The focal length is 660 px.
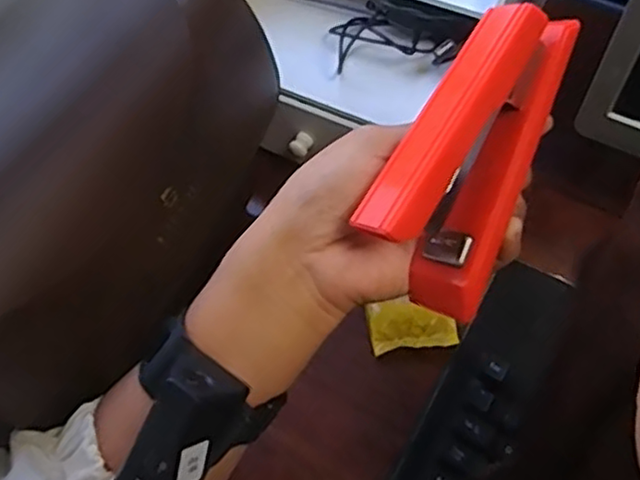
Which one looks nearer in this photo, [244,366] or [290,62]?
[244,366]

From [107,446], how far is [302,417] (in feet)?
0.529

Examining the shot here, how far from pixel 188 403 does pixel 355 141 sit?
13.0 cm

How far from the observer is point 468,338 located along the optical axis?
47.3 centimetres

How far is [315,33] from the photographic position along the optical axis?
515 millimetres

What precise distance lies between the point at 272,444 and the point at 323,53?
0.290 meters

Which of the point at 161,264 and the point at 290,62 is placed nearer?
the point at 161,264

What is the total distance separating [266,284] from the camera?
0.290 metres

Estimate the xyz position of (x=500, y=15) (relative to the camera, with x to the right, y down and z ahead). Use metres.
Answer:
(0.079, -0.098, 0.281)

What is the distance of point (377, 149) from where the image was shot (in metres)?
0.286

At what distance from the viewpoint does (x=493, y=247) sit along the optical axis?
27.7cm

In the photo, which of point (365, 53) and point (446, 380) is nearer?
point (446, 380)

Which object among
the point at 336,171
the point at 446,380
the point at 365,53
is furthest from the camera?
the point at 365,53

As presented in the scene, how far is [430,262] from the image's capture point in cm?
29.5

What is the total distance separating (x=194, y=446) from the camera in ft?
0.880

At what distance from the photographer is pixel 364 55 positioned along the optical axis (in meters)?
0.506

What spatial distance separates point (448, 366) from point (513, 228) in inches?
8.26

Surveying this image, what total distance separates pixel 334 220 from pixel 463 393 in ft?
0.671

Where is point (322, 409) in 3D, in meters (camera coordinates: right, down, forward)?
(0.002, 0.114, 0.453)

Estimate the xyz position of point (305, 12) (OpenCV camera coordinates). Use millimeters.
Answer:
(-12, -187, 528)

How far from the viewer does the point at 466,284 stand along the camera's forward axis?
0.277m

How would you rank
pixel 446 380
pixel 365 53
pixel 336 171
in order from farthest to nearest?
1. pixel 365 53
2. pixel 446 380
3. pixel 336 171

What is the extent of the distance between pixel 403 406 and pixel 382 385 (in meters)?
0.019
